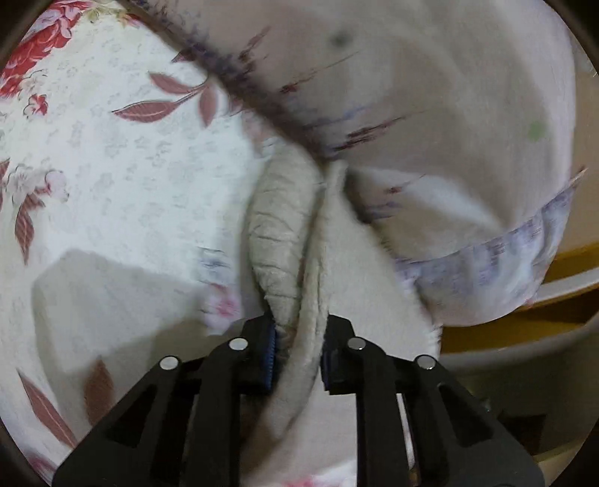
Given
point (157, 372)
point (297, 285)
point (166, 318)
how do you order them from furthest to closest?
point (297, 285), point (166, 318), point (157, 372)

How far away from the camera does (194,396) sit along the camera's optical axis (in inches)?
2.53

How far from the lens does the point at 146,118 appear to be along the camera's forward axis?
7.8 cm

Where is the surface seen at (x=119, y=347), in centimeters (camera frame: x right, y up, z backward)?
(-7.0, -3.8, -6.2)

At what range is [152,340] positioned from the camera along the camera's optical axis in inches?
2.88

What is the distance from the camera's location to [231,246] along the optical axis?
4.39 inches

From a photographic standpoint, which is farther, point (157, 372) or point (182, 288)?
point (182, 288)

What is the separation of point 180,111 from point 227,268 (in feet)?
0.284

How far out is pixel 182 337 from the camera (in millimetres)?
84

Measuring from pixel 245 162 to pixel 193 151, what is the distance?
3.4 centimetres

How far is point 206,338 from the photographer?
0.303ft

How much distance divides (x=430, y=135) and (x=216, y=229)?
147 mm

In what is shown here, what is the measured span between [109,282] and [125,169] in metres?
0.047

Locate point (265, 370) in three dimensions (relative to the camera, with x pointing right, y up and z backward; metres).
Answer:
(-0.012, -0.043, -0.072)

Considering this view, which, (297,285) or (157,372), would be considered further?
(297,285)

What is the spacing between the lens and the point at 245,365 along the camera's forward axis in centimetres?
7.3

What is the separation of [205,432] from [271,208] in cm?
10.4

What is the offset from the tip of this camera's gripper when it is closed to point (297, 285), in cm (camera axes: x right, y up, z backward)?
(-0.2, 1.7, 2.1)

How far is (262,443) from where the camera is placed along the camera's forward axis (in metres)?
0.069

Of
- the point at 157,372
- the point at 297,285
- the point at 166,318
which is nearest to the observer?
the point at 157,372

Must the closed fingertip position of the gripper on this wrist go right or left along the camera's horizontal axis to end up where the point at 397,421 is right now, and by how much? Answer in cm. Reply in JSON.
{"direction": "right", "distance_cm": 2.6}

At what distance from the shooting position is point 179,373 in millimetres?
61

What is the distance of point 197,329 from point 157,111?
107 millimetres

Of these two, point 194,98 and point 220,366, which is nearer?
point 220,366

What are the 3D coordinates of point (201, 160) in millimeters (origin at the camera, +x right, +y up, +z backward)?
(-50, 44, -102)

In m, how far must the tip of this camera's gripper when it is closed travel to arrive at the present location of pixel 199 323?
0.060

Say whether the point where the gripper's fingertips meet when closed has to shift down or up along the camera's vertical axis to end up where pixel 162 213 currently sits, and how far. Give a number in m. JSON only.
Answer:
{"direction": "up", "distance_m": 0.049}
